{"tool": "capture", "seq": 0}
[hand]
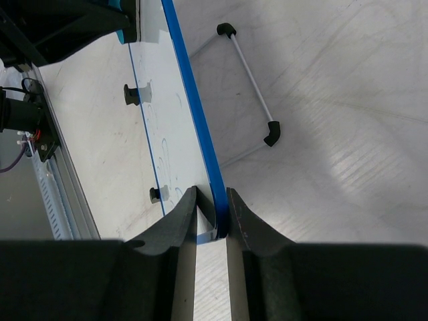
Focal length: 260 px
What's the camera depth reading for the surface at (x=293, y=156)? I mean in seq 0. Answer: 24.9 cm
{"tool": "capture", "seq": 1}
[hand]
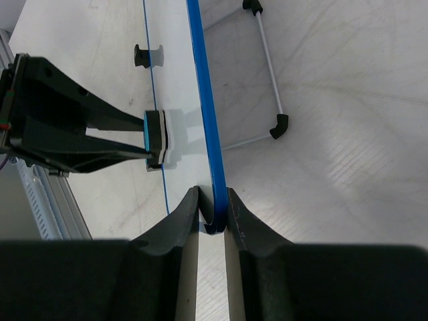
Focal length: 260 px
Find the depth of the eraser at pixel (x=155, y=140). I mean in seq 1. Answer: 24.7 cm
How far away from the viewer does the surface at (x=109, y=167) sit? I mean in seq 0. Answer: 41.6 cm
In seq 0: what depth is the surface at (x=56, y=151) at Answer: 51.9 cm
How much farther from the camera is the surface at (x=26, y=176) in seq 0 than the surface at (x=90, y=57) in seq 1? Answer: 15.3 cm
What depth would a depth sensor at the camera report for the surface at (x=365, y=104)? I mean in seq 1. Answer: 22.6 cm
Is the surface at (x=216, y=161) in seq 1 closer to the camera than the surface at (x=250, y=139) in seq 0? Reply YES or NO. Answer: YES
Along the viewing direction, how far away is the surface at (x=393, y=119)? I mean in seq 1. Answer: 21.5 cm
